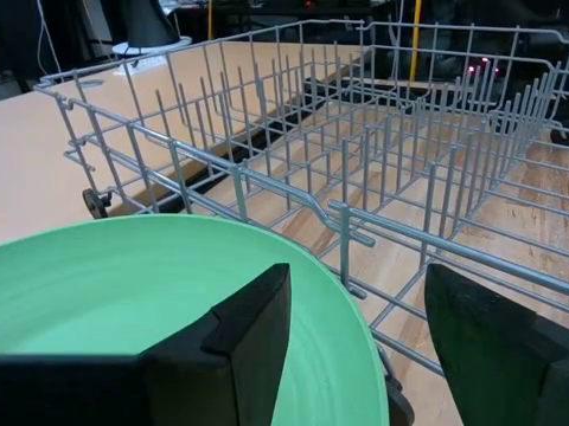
In this image, the depth of the point at (30, 50) is roughly 3431 millimetres.
In this image, the depth of the point at (210, 339) is roughly 65 millimetres.
In this image, the depth of the point at (485, 201) is roughly 450 millimetres.
In this image, the depth of the point at (157, 79) is roughly 1138 millimetres.
In this image, the depth of the point at (526, 404) is roughly 58 millimetres.
In this image, the depth of the point at (496, 225) is roughly 411 millimetres.
The depth of the point at (44, 185) is 611 millimetres.
A string stretched from the point at (526, 404) to the point at (157, 79) would measure 1226 millimetres.
